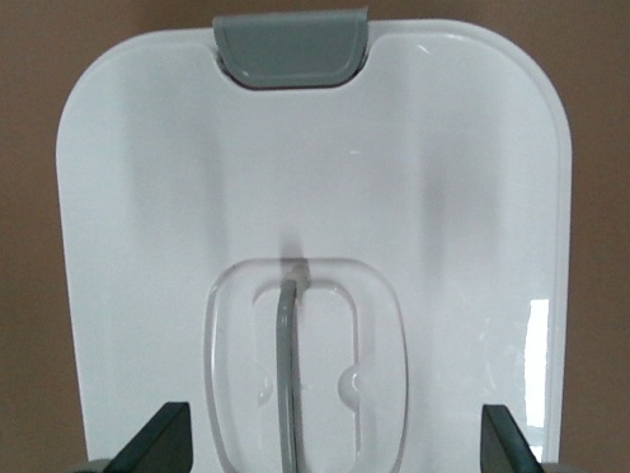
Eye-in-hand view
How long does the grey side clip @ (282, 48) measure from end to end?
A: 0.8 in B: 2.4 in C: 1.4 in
B
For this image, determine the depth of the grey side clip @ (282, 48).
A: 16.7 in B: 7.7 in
B
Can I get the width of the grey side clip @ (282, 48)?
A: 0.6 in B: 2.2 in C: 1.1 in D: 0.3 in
C
